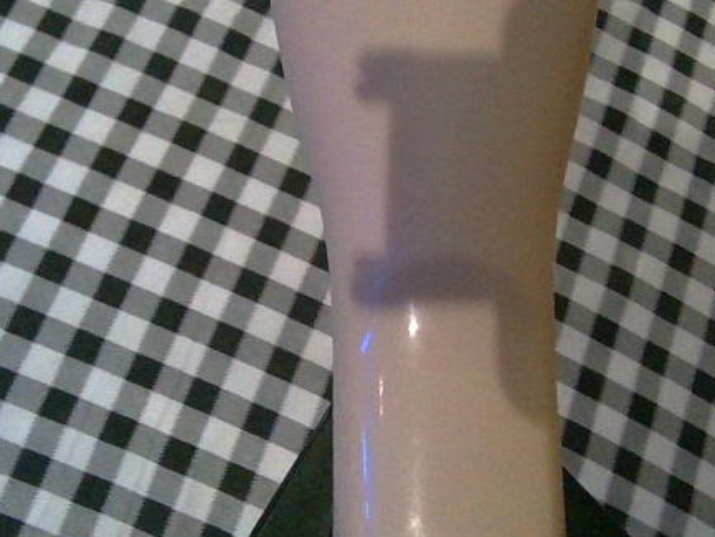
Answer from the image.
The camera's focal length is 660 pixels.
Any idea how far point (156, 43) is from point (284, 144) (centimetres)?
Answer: Around 5.9cm
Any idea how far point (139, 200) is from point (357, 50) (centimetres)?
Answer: Around 16.2cm
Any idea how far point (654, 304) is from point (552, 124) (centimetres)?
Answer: Around 18.6cm
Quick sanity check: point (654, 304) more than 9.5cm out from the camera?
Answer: Yes
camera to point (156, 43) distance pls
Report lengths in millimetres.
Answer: Around 232mm
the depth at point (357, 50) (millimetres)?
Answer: Around 73mm
